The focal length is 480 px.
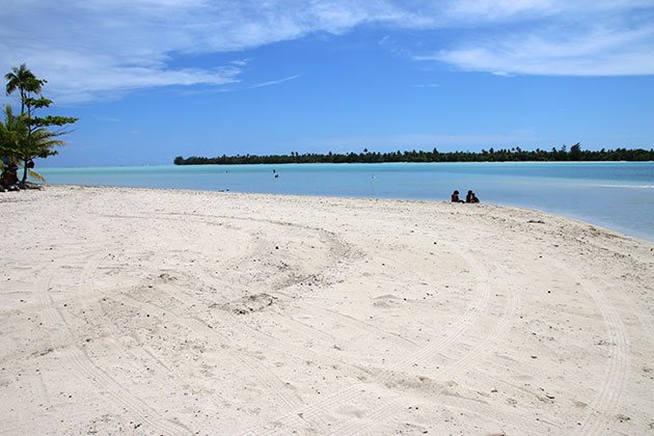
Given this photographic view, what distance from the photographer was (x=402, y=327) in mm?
5758

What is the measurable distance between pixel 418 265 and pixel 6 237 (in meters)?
8.20

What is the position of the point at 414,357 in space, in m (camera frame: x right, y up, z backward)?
(0.91, -1.46, -4.96)

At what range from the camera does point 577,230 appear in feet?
46.2

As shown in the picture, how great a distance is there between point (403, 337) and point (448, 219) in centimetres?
1040

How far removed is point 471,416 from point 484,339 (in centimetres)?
174

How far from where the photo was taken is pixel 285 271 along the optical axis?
7.96 metres

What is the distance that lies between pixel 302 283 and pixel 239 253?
1.98 meters

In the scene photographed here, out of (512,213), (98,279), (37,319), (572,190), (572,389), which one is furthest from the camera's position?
(572,190)

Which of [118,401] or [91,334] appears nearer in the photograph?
[118,401]

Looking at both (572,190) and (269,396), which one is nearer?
(269,396)

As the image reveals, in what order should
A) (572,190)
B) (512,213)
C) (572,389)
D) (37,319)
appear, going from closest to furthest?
(572,389) < (37,319) < (512,213) < (572,190)

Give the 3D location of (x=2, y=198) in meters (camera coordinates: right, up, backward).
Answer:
(-12.58, 0.74, -18.45)

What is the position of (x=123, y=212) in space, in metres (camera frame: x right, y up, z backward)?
(-6.11, 0.17, -14.25)

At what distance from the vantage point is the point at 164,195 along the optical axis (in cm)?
2200

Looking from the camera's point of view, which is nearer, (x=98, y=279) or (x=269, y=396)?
(x=269, y=396)

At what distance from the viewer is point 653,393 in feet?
14.5

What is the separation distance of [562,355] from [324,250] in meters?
5.24

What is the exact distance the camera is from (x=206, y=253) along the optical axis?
28.7ft

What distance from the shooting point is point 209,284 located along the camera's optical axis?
274 inches

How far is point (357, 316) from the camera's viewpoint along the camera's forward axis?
20.0 ft

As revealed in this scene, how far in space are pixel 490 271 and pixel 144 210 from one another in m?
10.9

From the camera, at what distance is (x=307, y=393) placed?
416 centimetres
